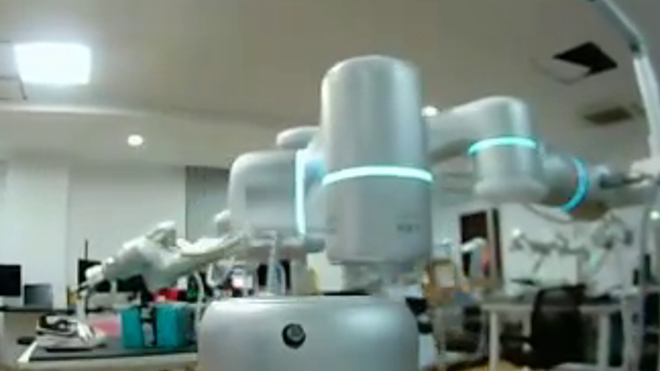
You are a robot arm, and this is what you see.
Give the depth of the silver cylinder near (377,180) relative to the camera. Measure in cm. Depth: 35 cm.
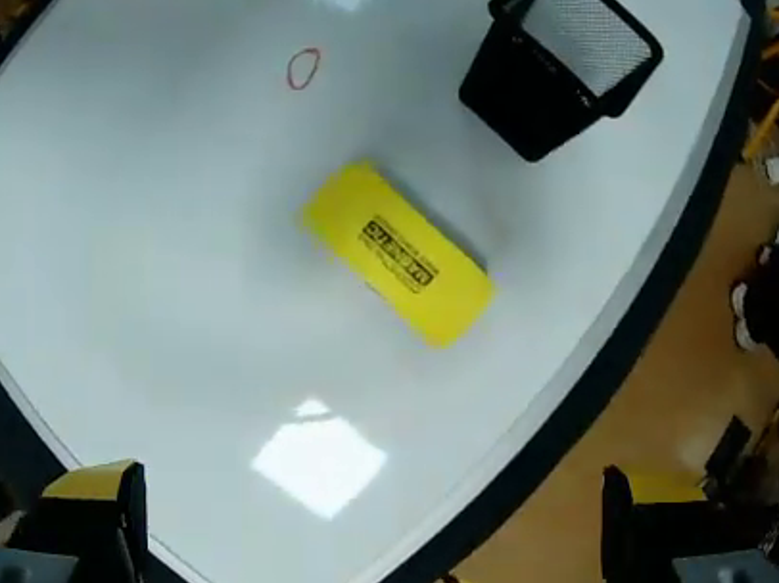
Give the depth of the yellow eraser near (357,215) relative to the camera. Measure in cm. Depth: 22 cm.
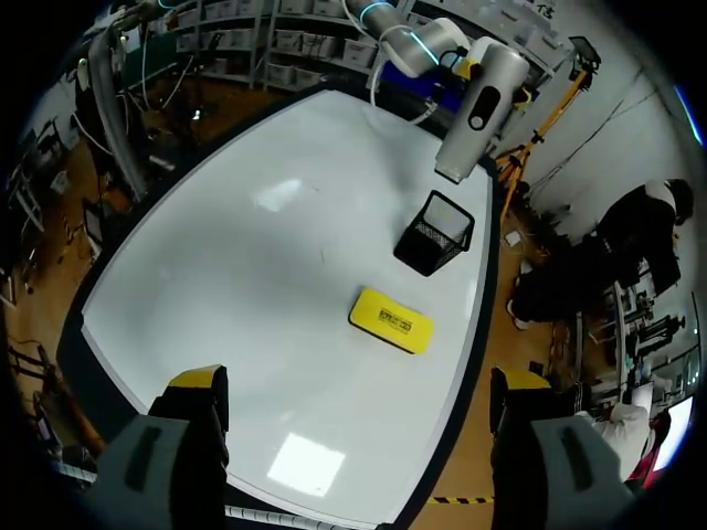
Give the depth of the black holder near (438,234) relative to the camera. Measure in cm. Depth: 30 cm.
